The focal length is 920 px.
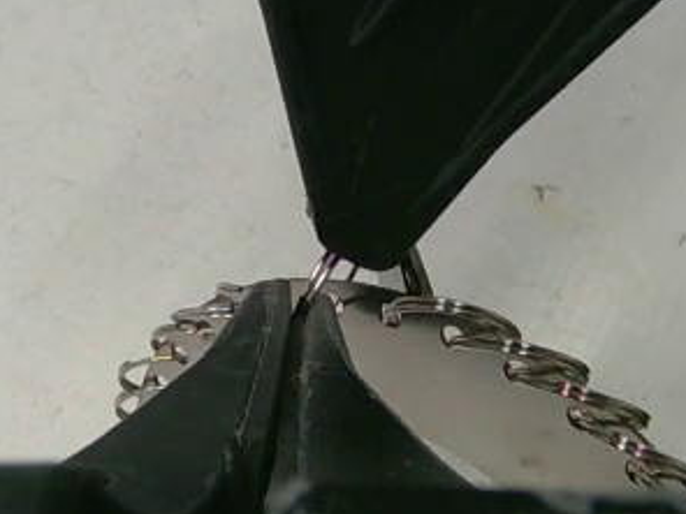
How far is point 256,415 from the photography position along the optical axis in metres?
0.092

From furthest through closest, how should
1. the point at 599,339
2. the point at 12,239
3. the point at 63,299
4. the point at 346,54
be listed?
the point at 12,239
the point at 63,299
the point at 599,339
the point at 346,54

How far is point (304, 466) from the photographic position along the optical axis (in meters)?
0.078

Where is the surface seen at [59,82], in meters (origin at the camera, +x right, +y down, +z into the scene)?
(-0.129, -0.079, 0.406)

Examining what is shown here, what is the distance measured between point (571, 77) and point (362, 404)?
0.049 metres

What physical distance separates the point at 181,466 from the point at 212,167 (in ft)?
0.944

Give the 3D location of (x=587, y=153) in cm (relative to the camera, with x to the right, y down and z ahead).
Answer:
(8.9, -3.8, 33.3)

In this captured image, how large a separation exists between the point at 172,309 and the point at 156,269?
0.020 metres

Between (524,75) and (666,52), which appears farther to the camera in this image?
(666,52)

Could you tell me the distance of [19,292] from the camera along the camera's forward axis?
0.336m

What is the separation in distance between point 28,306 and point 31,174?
0.068 meters

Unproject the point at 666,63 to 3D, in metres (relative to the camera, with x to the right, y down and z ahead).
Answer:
(0.126, -0.076, 0.354)

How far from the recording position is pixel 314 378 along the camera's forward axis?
10.3 centimetres

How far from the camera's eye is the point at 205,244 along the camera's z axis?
1.102 feet

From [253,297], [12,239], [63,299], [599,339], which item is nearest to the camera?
[253,297]

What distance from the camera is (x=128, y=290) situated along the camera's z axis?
0.329 metres

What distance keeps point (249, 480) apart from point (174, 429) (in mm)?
15

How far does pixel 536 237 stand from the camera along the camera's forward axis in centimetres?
31.5

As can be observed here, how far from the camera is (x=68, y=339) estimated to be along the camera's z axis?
320 millimetres

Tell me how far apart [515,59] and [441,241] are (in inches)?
8.10

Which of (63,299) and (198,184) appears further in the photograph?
(198,184)

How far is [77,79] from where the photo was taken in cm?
40.5

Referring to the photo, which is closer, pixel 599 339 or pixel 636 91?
pixel 599 339
